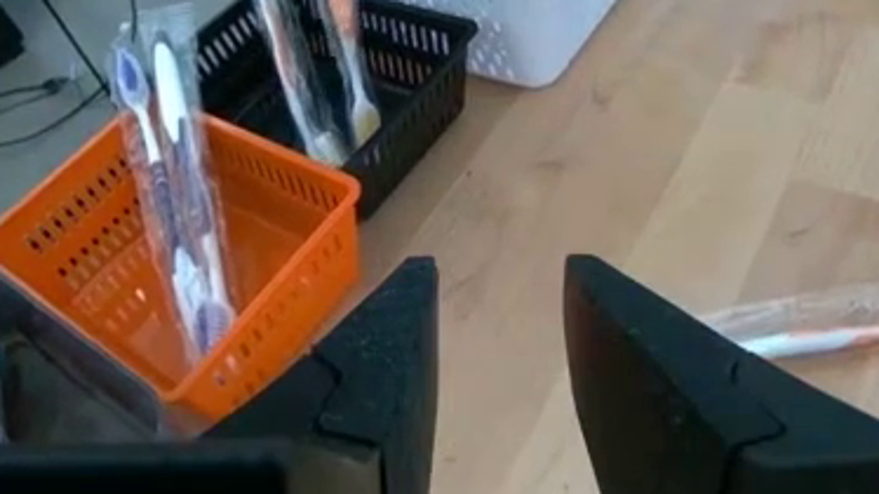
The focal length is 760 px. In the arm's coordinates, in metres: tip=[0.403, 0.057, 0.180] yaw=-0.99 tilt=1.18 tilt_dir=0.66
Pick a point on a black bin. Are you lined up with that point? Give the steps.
Black bin: pixel (398, 71)
Going straight down, the gripper lands: below the image
Offset right in the image ≈ -0.057 m
Offset up in the image ≈ 0.269 m
Image right, in the arm's axes = (cos(yaw), sin(yaw)) = (cos(-0.99), sin(-0.99)) = (0.549, -0.836)
Image up, in the arm's axes = (-sin(yaw), cos(yaw)) = (0.836, 0.549)
Move = offset right * image right + offset up * image up = -0.057 * (0.549, -0.836) + 0.269 * (0.836, 0.549) = (0.194, 0.195) m
Target = tip + move = (0.403, 0.057) + (0.194, 0.195) = (0.597, 0.252) m
Length of the move = sqrt(0.194^2 + 0.195^2) = 0.275 m
Lined up (within 0.02 m)? 0.275 >= 0.02, so no
